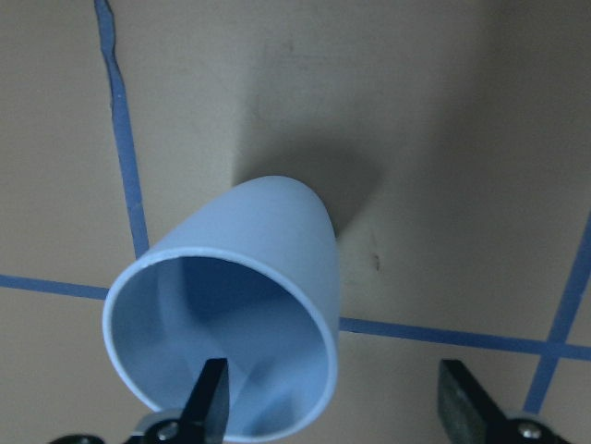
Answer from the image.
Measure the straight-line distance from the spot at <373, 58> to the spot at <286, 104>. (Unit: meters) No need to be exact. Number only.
0.05

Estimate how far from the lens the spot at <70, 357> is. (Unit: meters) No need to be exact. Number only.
0.31

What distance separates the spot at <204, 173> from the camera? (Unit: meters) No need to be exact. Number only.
0.23

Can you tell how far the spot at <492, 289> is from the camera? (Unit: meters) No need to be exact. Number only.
0.23

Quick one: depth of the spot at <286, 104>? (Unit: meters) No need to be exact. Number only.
0.21

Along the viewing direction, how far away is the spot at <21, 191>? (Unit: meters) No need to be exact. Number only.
0.26

